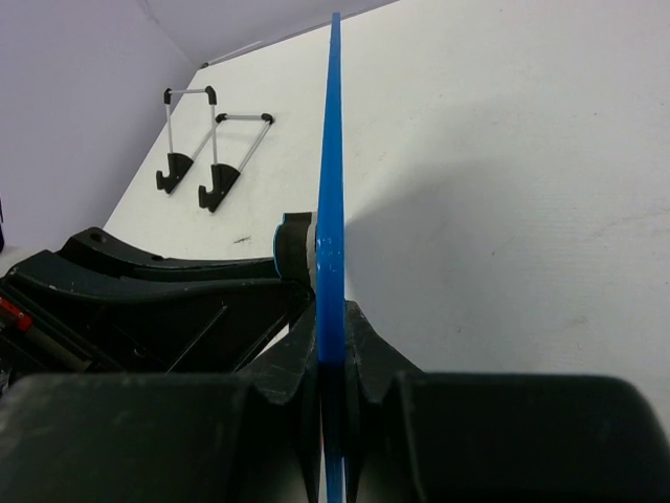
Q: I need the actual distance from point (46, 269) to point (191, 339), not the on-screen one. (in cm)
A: approx. 6.5 centimetres
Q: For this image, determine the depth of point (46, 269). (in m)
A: approx. 0.169 metres
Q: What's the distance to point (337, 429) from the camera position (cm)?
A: approx. 9.9 centimetres
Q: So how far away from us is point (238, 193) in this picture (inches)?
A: approx. 22.8 inches
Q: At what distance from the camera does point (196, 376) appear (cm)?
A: approx. 3.4 centimetres
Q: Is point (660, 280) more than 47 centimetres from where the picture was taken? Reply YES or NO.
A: NO
